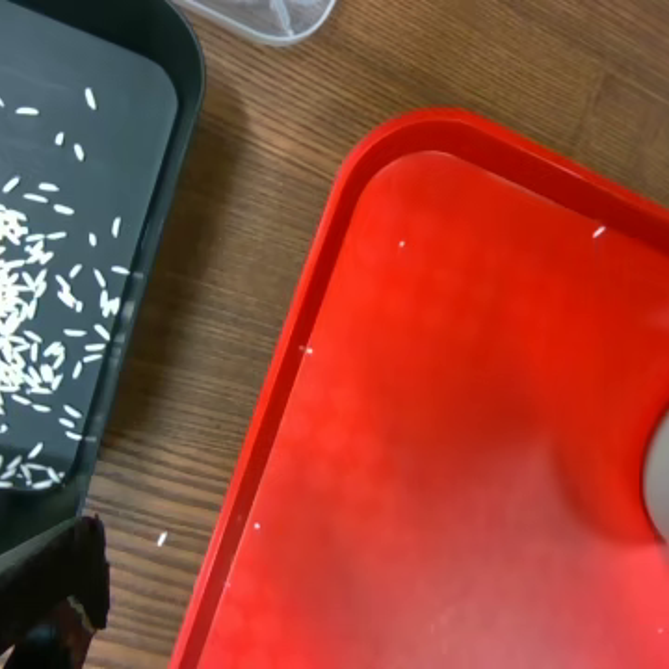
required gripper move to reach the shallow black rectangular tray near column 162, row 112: 0.09 m left, 0.05 m up, 0.16 m forward
